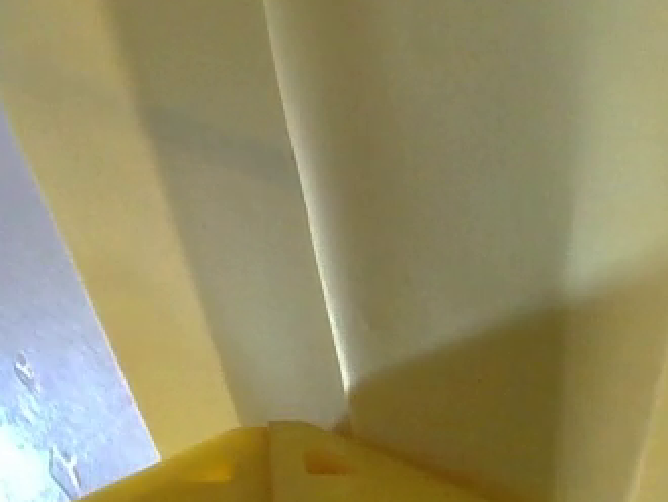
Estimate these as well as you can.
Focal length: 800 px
Q1. Find the distance between the spot at pixel (x=13, y=476) and the camera. Measure in inches. Tell me briefly.
A1. The depth is 5.5 inches.

Q2. How far from the spot at pixel (x=579, y=381) is the spot at pixel (x=458, y=424) in inches? Tell me briefly.
A2. 0.5 inches

Q3. distance the spot at pixel (x=221, y=229) and the spot at pixel (x=478, y=215)
Measure in inches. Tell me briefly.
A3. About 1.3 inches, straight-line.

Q4. How far from the camera would you say the spot at pixel (x=478, y=215) is in inches? Tell me briefly.
A4. Maybe 2.9 inches.

Q5. What distance separates the spot at pixel (x=579, y=381) from the camera in inches? Tell me briefly.
A5. Close to 2.9 inches.

Q6. how far away is the spot at pixel (x=466, y=488) from the camera in this shot
Measure in inches. Tell me briefly.
A6. 3.2 inches from the camera.

